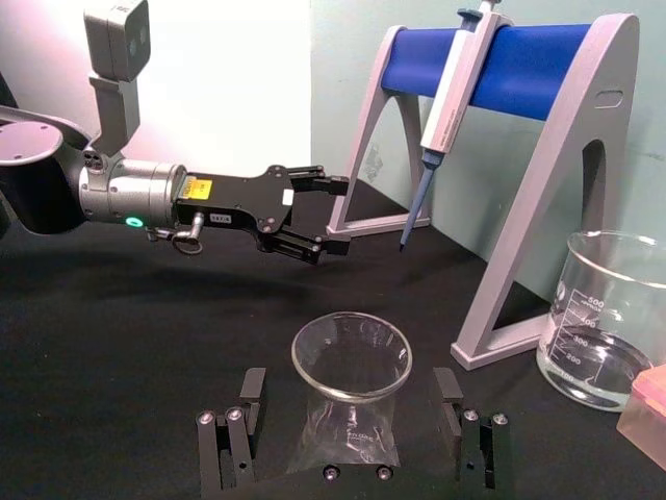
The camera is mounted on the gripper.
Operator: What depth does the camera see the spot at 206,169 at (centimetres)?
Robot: Somewhere near 105.1 cm.
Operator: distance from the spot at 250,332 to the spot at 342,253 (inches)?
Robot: Looks like 4.8 in.
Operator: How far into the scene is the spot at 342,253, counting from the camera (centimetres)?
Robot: Somewhere near 34.1 cm.
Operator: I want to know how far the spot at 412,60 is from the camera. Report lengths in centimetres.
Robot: I'd estimate 45.3 cm.
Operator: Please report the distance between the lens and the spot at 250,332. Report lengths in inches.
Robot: Approximately 15.2 in.
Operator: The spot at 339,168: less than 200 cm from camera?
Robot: yes
